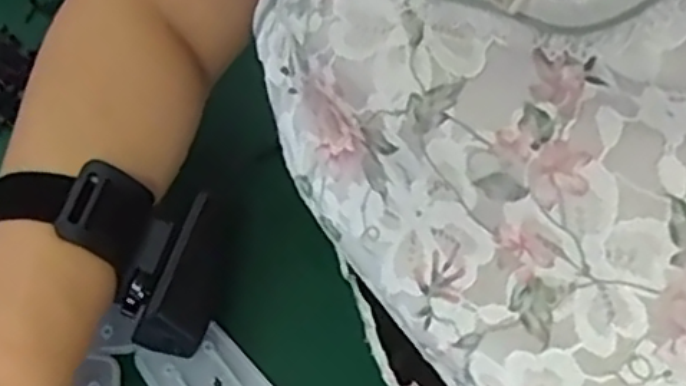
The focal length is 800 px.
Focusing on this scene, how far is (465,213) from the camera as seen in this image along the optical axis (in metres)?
0.22

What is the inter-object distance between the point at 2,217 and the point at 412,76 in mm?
168

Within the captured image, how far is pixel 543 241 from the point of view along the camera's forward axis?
0.673 ft

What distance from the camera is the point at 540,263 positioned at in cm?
20.7

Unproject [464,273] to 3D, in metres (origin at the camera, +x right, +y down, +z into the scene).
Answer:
(0.032, 0.022, 0.223)

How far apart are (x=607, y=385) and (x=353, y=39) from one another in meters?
0.11

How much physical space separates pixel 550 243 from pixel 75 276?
172mm

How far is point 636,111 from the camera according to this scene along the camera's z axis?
19.3cm

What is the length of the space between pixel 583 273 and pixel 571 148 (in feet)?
0.10

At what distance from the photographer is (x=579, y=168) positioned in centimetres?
20.1

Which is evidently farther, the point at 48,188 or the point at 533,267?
the point at 48,188

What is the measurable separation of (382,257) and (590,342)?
0.06 metres

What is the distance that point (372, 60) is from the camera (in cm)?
23.0

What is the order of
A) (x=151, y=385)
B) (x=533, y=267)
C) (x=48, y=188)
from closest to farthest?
(x=533, y=267)
(x=48, y=188)
(x=151, y=385)

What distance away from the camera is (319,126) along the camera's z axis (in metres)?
0.26

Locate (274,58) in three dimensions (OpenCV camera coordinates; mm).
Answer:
(-24, -45, 275)

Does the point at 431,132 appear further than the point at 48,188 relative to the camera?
No

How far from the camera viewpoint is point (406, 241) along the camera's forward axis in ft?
0.77

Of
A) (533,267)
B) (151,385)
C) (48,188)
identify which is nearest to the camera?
(533,267)

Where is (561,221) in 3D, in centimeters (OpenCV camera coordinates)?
(5.1, 0.8, 20.0)

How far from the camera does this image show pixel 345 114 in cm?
23.9

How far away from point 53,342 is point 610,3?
20.4cm

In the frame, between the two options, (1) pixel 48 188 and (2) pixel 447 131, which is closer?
(2) pixel 447 131
